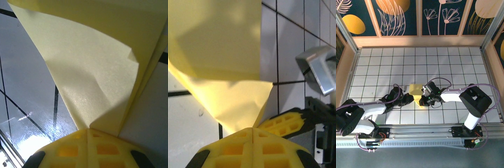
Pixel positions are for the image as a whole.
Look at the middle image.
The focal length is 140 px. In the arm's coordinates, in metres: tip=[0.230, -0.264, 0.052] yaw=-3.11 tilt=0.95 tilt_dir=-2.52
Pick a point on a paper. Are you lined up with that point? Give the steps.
Paper: pixel (214, 38)
Spot straight below the gripper: (215, 124)
Error right in the picture ≈ -0.002 m
Error up in the picture ≈ 0.075 m
Picture right, in the arm's axes = (cos(yaw), sin(yaw)) = (cos(-3.11), sin(-3.11)) = (-1.000, -0.032)
Picture up, in the arm's axes = (-sin(yaw), cos(yaw)) = (0.032, -1.000)
Move = error right * picture right + error up * picture up = -0.002 * (-1.000, -0.032) + 0.075 * (0.032, -1.000) = (0.004, -0.075) m
Goal = tip + move = (0.230, -0.264) + (0.004, -0.075) = (0.234, -0.339) m
Distance to move = sqrt(0.004^2 + (-0.075)^2) = 0.075 m
Lined up (within 0.02 m)? 0.075 >= 0.02, so no
